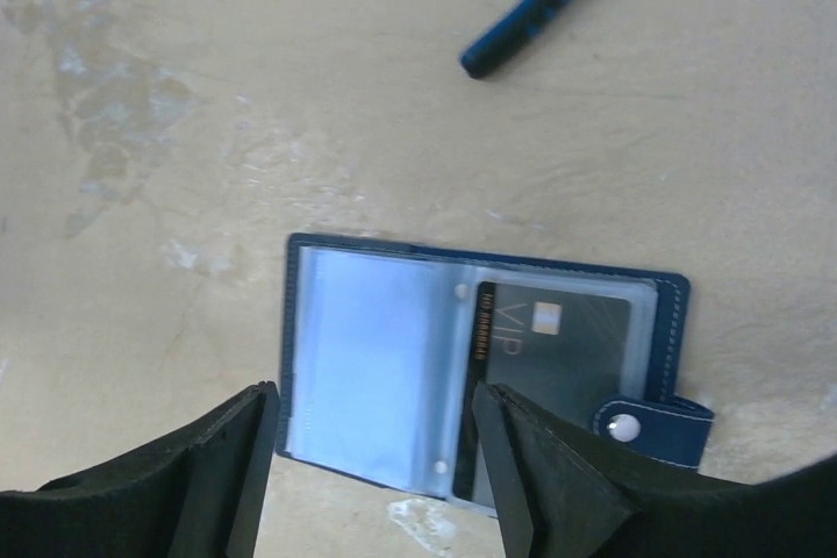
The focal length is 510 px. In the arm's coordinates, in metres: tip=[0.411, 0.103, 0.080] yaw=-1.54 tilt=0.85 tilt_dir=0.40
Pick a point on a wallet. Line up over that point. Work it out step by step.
Wallet: at (417, 320)
Spot straight below the gripper: (431, 347)
Offset right in the picture ≈ -0.006 m
Offset up in the picture ≈ 0.011 m
Picture right, in the arm's axes = (cos(yaw), sin(yaw)) = (cos(-1.54), sin(-1.54)) = (0.031, -1.000)
Picture up, in the arm's axes = (-sin(yaw), cos(yaw)) = (1.000, 0.031)
Move = offset right * picture right + offset up * picture up = -0.006 * (0.031, -1.000) + 0.011 * (1.000, 0.031) = (0.011, 0.006) m
Target = tip + move = (0.411, 0.103) + (0.011, 0.006) = (0.422, 0.109) m
Length of the move = sqrt(0.011^2 + 0.006^2) = 0.013 m
Lined up before moving (within 0.02 m)? 0.013 < 0.02, so yes
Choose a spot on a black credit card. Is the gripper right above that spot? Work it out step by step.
Black credit card: at (548, 334)
Spot straight below the gripper: (431, 347)
Offset right in the picture ≈ 0.043 m
Offset up in the picture ≈ 0.008 m
Picture right, in the arm's axes = (cos(yaw), sin(yaw)) = (cos(-1.54), sin(-1.54)) = (0.031, -1.000)
Picture up, in the arm's axes = (-sin(yaw), cos(yaw)) = (1.000, 0.031)
Move = offset right * picture right + offset up * picture up = 0.043 * (0.031, -1.000) + 0.008 * (1.000, 0.031) = (0.009, -0.043) m
Target = tip + move = (0.411, 0.103) + (0.009, -0.043) = (0.420, 0.060) m
Length of the move = sqrt(0.009^2 + (-0.043)^2) = 0.044 m
Lined up (within 0.02 m)? 0.044 >= 0.02, so no
